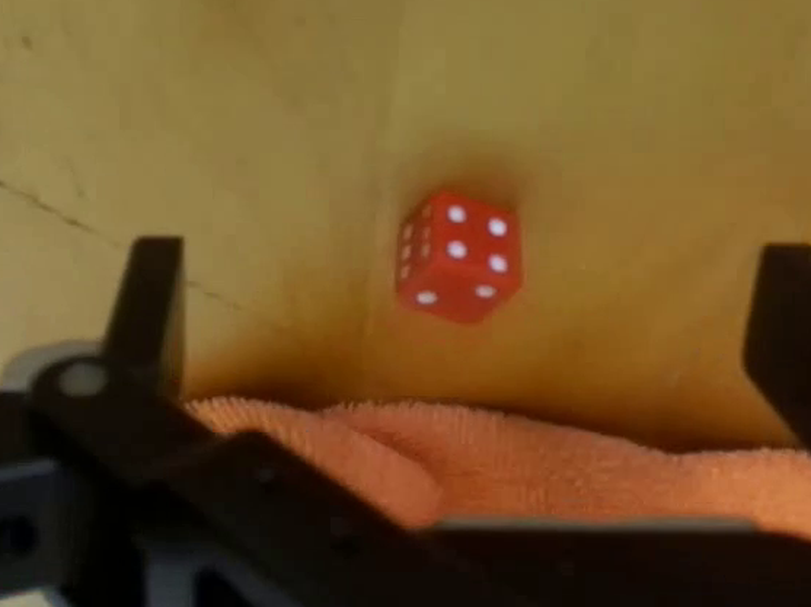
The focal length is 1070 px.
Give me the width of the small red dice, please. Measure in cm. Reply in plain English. A grasp on the small red dice requires a jaw opening of about 2.1 centimetres.
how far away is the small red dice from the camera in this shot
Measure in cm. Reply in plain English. Seen from the camera, the small red dice lies at a depth of 17.0 centimetres.
